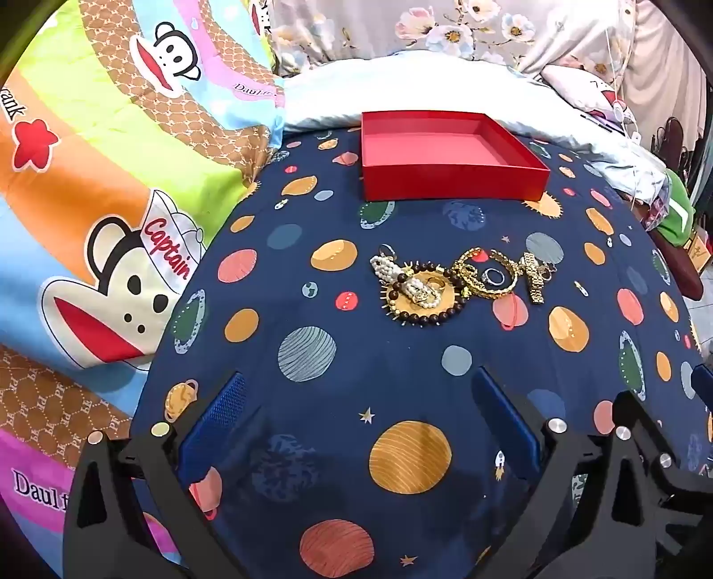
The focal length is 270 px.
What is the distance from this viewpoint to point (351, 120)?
1.555 feet

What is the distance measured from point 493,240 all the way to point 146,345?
0.381 metres

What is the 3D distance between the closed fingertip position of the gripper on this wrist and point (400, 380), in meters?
0.074

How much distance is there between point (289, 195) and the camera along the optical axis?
35.1 cm

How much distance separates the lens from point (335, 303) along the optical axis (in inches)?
9.29

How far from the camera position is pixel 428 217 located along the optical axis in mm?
292

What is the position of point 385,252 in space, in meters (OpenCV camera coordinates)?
(0.028, -0.036, 0.266)

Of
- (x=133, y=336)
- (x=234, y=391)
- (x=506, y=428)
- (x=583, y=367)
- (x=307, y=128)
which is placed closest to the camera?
(x=506, y=428)

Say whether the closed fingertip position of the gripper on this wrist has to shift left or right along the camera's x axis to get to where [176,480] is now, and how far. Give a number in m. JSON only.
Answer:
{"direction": "left", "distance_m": 0.044}

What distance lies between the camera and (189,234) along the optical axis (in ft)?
0.931

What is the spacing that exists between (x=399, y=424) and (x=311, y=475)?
7.0 cm

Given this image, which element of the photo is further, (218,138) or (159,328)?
(218,138)

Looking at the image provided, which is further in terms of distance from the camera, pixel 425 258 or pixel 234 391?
pixel 425 258

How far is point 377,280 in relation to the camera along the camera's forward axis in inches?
9.70

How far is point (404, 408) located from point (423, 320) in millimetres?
71

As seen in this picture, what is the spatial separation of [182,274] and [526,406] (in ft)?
1.129

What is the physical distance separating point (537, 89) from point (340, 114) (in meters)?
0.966

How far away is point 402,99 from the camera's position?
0.500m

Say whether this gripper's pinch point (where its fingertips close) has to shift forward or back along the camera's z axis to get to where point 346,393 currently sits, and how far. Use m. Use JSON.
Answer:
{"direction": "forward", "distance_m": 0.056}

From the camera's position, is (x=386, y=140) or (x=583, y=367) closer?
(x=583, y=367)

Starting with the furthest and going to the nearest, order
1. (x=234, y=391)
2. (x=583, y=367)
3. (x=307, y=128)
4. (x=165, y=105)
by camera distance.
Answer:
1. (x=307, y=128)
2. (x=165, y=105)
3. (x=583, y=367)
4. (x=234, y=391)

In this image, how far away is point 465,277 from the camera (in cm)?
23.1

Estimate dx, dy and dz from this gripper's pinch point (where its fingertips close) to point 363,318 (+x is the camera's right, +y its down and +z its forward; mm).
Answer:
(6, -11, 93)

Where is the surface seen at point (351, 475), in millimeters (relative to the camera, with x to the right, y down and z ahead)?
(-4, 122, 150)

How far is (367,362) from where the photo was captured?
0.201m

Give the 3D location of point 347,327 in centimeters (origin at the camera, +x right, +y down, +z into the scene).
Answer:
(-0.7, 3.0, 22.0)

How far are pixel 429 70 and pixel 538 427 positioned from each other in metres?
1.183
